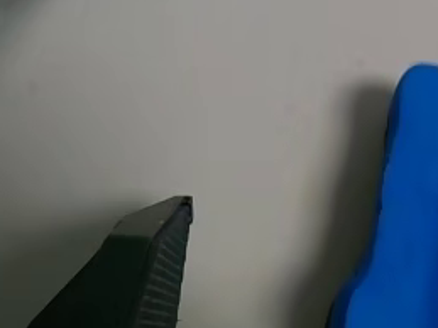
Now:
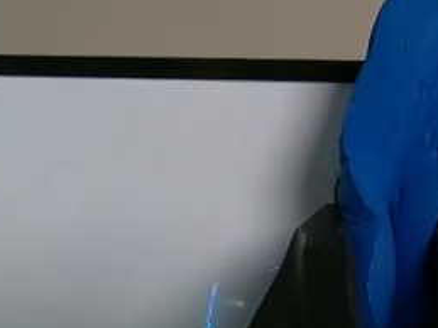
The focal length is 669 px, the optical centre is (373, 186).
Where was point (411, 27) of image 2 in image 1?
moved
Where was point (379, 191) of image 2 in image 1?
moved
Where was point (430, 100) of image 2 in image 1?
moved
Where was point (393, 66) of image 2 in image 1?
moved
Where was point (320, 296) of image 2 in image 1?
on the gripper
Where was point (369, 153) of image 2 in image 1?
moved
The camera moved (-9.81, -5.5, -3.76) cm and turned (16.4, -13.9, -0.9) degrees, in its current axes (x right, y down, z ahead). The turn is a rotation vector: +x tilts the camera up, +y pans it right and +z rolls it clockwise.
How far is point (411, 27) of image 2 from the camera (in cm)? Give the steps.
In image 1: it moved, so can't triangulate
Estimated depth ≈ 12.9 cm
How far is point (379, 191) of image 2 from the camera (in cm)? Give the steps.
In image 1: it moved, so can't triangulate
Estimated depth ≈ 12.3 cm
